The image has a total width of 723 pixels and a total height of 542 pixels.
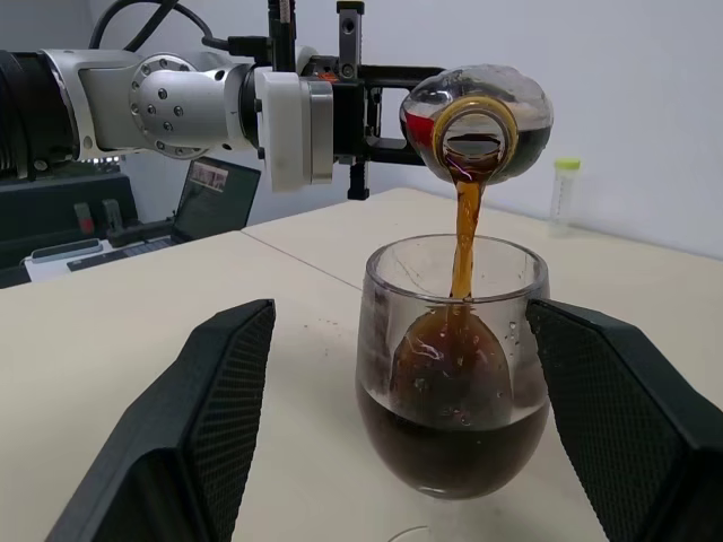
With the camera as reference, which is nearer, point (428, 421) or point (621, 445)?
point (621, 445)

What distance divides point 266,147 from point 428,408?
12.2 cm

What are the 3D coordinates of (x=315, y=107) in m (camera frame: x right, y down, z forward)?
(-0.016, -0.066, 0.180)

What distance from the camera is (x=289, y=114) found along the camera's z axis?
0.580 ft

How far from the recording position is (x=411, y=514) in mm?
252

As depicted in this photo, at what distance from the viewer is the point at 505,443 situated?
5.26 inches

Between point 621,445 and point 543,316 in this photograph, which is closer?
point 621,445

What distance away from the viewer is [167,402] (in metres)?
0.063

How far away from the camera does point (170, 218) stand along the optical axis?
3.244ft

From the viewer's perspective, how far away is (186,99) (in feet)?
0.791

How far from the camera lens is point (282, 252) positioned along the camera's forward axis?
24.95 inches

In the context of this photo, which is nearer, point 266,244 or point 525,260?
point 525,260

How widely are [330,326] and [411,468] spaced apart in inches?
11.73

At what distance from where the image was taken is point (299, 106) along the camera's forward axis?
0.177m

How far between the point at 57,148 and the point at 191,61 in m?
0.090

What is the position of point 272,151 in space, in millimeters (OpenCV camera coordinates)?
(-33, -48, 181)

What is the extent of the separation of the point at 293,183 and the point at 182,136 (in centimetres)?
10.3

